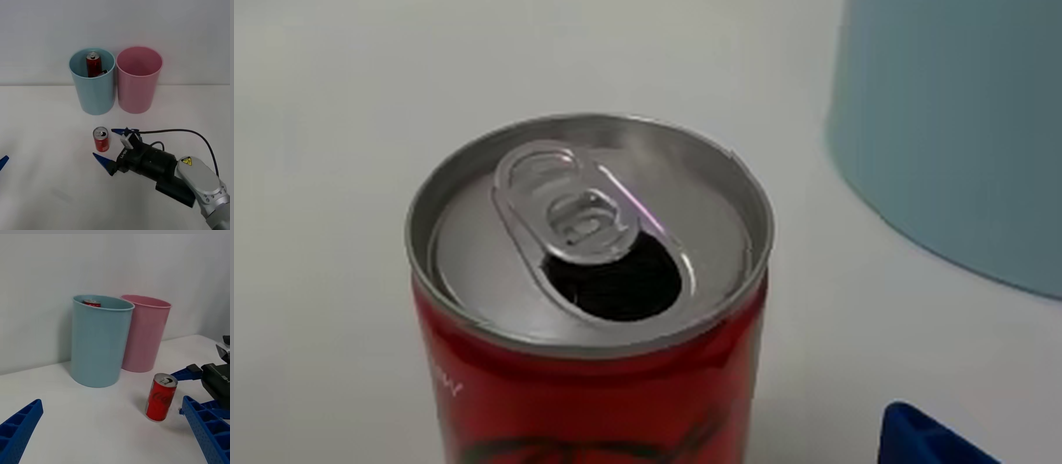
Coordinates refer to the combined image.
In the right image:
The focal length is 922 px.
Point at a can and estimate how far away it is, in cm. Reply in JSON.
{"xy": [591, 408], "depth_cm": 11.9}
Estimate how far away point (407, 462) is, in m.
0.22
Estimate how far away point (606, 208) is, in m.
0.14
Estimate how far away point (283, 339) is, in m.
0.26
